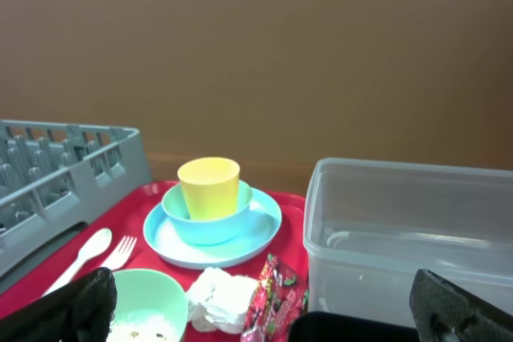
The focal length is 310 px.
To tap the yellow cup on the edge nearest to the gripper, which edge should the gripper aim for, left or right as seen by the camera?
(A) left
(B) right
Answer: B
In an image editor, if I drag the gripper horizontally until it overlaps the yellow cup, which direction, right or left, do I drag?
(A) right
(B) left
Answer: B
